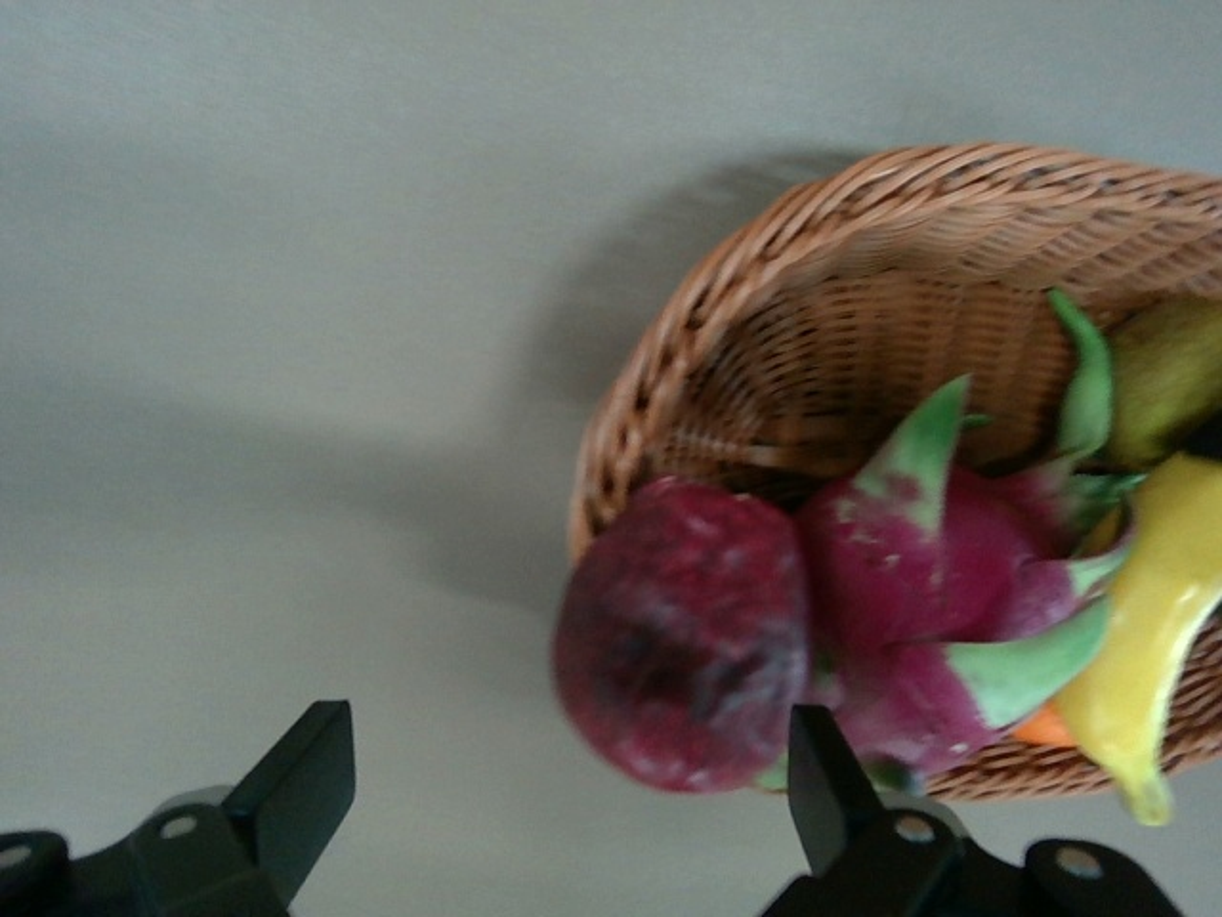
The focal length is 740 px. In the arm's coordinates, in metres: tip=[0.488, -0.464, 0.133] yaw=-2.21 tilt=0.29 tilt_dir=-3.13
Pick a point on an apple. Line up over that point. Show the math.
Apple: at (684, 633)
Where the gripper would land: (554, 664)
Offset right in the image ≈ 0.029 m
Offset up in the image ≈ 0.016 m
Image right, in the arm's axes = (cos(yaw), sin(yaw)) = (cos(-2.21), sin(-2.21)) = (-0.597, -0.803)
Image up, in the arm's axes = (-sin(yaw), cos(yaw)) = (0.803, -0.597)
Move = offset right × image right + offset up × image up = 0.029 × (-0.597, -0.803) + 0.016 × (0.803, -0.597) = (-0.004, -0.033) m
Target = tip + move = (0.488, -0.464) + (-0.004, -0.033) = (0.484, -0.497) m
Length of the move = √((-0.004)² + (-0.033)²) = 0.033 m
Lined up already (within 0.02 m)? 0.033 ≥ 0.02, so no
